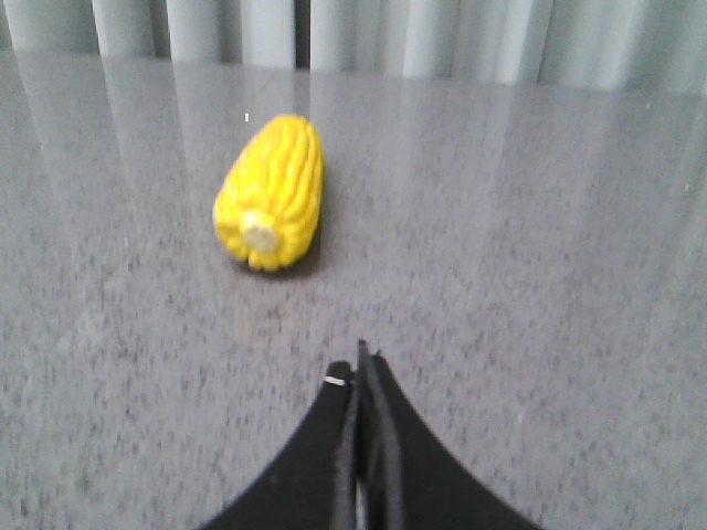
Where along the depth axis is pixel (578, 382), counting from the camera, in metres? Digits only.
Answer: 0.218
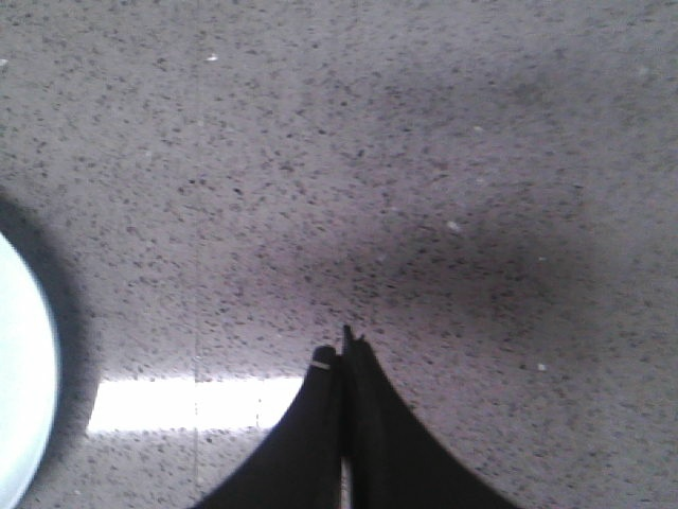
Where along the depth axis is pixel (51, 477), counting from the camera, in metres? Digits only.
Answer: 0.244
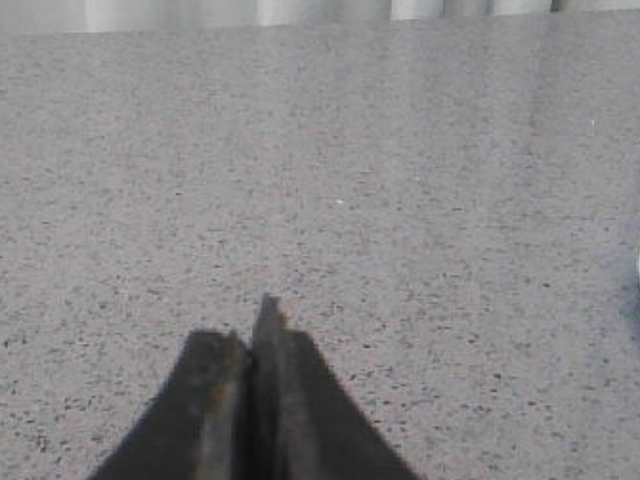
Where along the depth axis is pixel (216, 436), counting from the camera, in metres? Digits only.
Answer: 0.092
